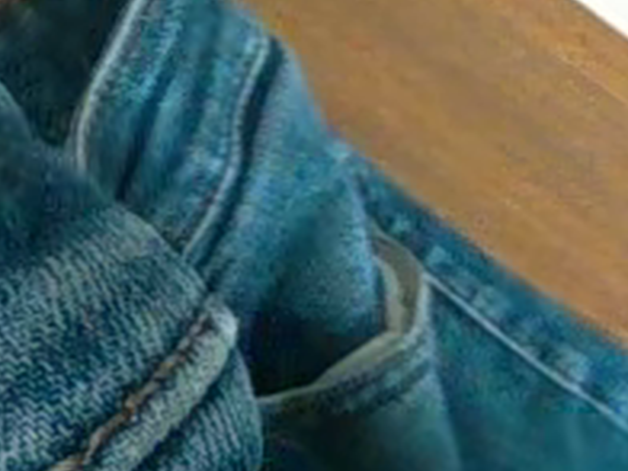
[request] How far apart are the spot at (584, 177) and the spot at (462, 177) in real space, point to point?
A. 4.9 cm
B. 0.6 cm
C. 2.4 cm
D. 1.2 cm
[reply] A
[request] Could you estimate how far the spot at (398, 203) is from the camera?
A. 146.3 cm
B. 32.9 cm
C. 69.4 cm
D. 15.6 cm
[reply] B
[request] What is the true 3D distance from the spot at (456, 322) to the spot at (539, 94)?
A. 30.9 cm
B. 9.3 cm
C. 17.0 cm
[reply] B
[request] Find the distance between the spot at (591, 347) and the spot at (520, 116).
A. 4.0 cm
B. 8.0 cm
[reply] B
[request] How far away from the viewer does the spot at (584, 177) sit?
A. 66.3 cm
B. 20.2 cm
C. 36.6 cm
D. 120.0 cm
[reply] C
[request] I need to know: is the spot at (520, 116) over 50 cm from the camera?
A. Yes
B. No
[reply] B
